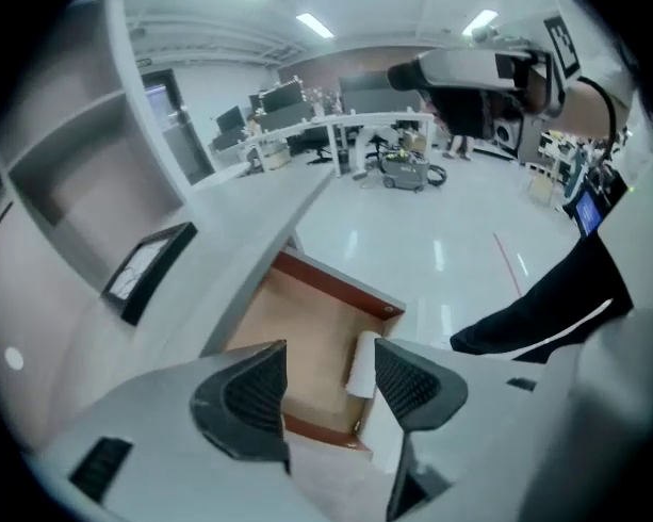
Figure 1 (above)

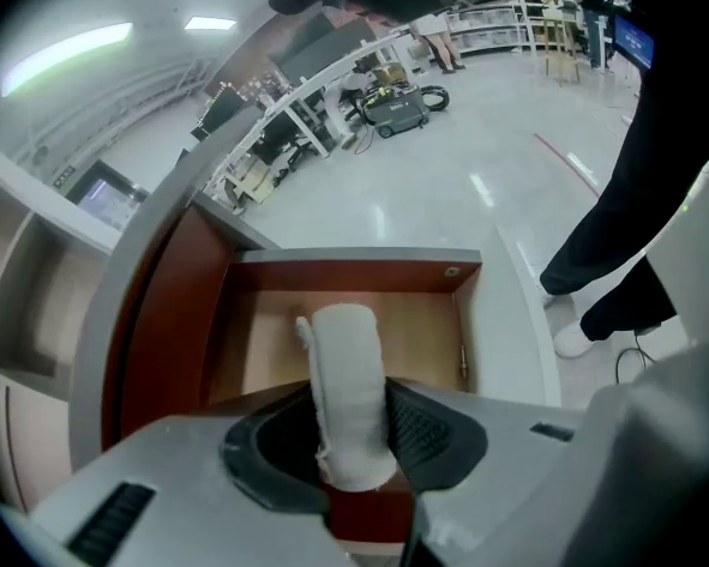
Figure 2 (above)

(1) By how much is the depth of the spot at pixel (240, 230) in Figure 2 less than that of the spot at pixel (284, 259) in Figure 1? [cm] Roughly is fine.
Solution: 9
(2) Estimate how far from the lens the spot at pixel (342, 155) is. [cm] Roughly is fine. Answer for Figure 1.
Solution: 198
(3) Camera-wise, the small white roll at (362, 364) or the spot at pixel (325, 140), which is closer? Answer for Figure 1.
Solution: small white roll at (362, 364)
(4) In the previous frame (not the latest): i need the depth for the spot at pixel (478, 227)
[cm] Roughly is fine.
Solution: 105
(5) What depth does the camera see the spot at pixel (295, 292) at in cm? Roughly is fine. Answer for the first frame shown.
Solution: 24
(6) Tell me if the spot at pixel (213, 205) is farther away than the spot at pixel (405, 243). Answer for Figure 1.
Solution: nope
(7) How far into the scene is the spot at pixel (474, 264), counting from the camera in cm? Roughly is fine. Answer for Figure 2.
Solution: 13
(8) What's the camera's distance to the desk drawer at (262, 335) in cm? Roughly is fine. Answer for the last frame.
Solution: 16
